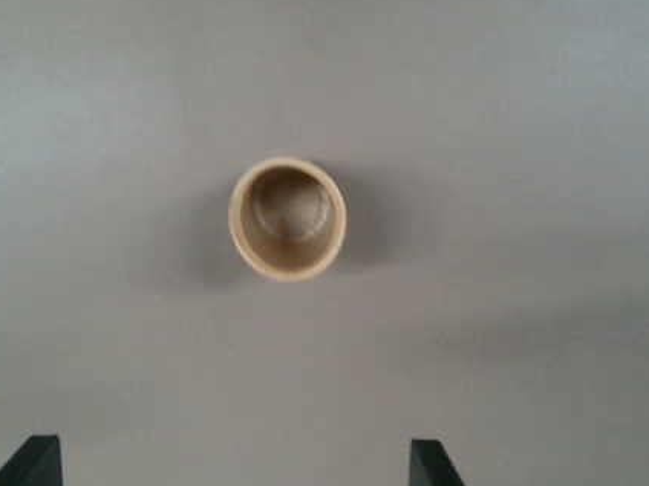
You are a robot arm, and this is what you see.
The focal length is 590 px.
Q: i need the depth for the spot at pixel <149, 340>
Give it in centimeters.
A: 53.9
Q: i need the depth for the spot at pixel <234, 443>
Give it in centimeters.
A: 55.7
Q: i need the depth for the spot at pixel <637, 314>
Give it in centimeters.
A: 54.3
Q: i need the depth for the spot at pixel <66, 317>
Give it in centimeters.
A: 53.3
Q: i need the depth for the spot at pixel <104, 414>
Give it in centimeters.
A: 55.0
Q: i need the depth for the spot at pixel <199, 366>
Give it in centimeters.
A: 54.4
